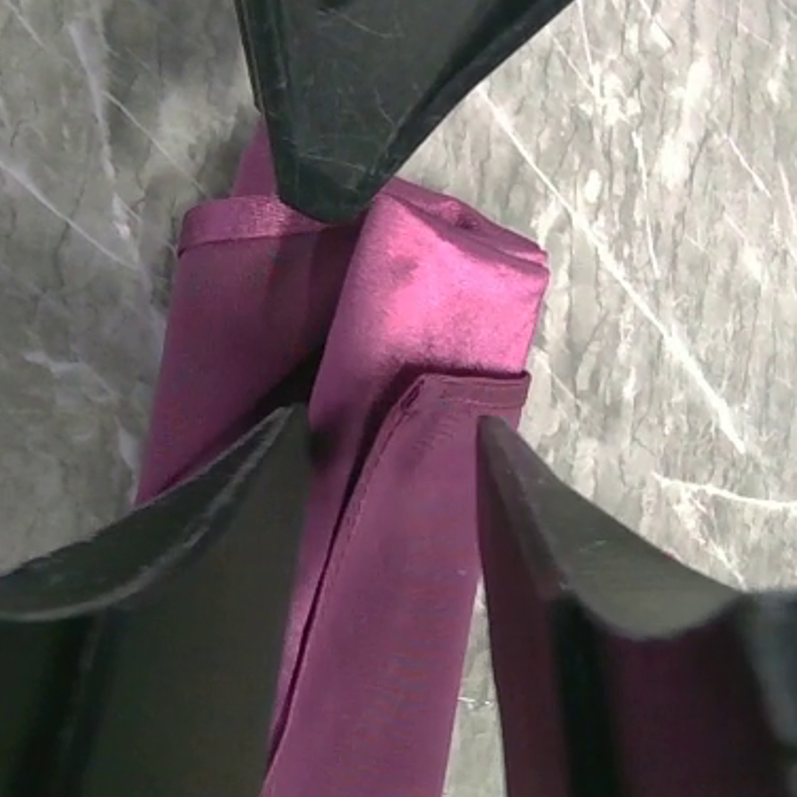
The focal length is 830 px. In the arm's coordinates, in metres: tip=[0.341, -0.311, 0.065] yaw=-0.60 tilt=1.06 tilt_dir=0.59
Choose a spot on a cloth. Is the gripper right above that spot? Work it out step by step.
Cloth: at (410, 304)
Going straight down, the gripper lands at: (356, 430)
Error right in the image ≈ 0.008 m
Error up in the image ≈ 0.024 m
Image right, in the arm's axes = (cos(yaw), sin(yaw)) = (cos(-0.60), sin(-0.60)) = (0.825, -0.565)
Image up, in the arm's axes = (-sin(yaw), cos(yaw)) = (0.565, 0.825)
Move = error right × image right + error up × image up = 0.008 × (0.825, -0.565) + 0.024 × (0.565, 0.825) = (0.020, 0.015) m
New position = tip + move = (0.341, -0.311) + (0.020, 0.015) = (0.361, -0.296) m
Distance to move = √(0.020² + 0.015²) = 0.025 m
Lined up (within 0.02 m)? 0.025 ≥ 0.02, so no
